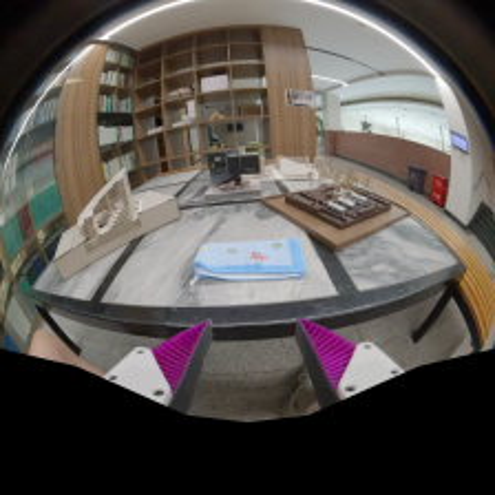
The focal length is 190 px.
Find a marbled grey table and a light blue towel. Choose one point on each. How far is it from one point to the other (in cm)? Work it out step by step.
Marbled grey table: pixel (166, 270), depth ~ 45.4 cm
Light blue towel: pixel (250, 259), depth ~ 44.5 cm
Gap in the image plane ~ 21.2 cm
Depth gap = 45.4 - 44.5 = 0.9 cm
Straight-line distance = sqrt(gap in the image plane**2 + depth gap**2) = sqrt(21.2**2 + 0.9**2) = 21.2 cm
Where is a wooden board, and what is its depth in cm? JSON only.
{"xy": [341, 237], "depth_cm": 51.5}
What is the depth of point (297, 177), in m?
1.176
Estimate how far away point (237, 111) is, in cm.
274.6
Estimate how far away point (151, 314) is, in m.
0.332
